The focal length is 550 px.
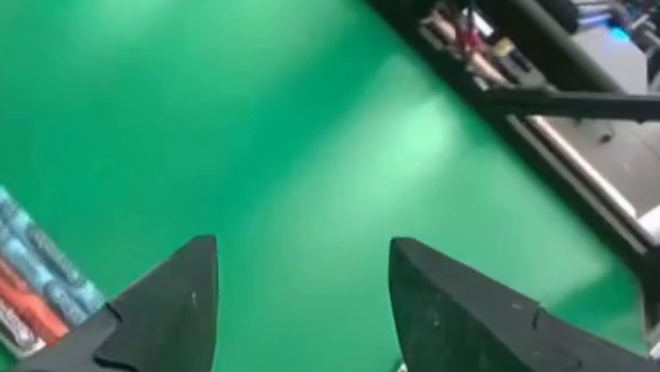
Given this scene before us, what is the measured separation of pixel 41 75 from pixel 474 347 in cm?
22.9

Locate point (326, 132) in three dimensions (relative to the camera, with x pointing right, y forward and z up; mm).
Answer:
(-3, 368, 36)

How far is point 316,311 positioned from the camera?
263mm

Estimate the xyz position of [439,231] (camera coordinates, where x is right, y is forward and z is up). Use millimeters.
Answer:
(71, 385, -30)

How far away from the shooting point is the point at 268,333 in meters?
0.236

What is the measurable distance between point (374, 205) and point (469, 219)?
108 millimetres

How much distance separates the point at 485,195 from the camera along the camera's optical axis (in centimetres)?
47.6

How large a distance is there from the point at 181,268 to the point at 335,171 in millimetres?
262

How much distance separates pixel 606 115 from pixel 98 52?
452 mm

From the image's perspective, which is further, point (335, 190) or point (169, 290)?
point (335, 190)

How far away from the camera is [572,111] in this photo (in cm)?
54.4

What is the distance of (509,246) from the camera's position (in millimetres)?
444

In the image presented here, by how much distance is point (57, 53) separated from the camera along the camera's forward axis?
249 mm

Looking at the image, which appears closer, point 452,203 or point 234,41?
point 234,41

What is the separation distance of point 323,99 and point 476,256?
5.95 inches

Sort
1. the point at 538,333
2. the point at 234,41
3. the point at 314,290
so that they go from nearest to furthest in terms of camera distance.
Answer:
the point at 538,333 < the point at 314,290 < the point at 234,41

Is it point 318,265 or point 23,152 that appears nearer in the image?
point 23,152

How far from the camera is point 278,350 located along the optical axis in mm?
234

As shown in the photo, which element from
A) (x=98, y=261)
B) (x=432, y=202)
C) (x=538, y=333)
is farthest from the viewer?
(x=432, y=202)

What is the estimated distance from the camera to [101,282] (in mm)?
197

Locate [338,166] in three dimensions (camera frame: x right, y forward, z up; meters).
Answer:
(0.004, 0.352, 0.013)

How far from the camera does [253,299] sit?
0.241m

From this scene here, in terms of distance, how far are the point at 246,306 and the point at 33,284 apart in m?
0.091
